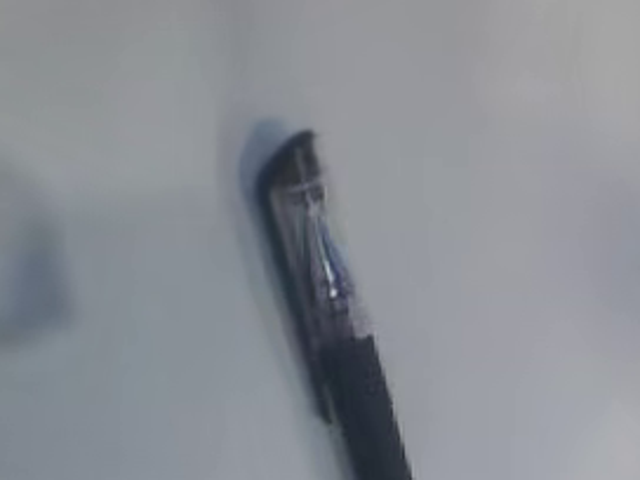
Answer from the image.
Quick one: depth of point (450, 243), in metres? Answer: It's 0.221 m away.
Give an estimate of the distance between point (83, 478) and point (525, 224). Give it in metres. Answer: It comes to 0.100 m.
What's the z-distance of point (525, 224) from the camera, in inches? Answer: Looks like 9.0 in.
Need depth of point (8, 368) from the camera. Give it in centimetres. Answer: It's about 18.0 cm away.
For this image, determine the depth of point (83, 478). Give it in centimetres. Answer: It's about 18.4 cm away.
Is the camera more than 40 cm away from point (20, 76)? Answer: No
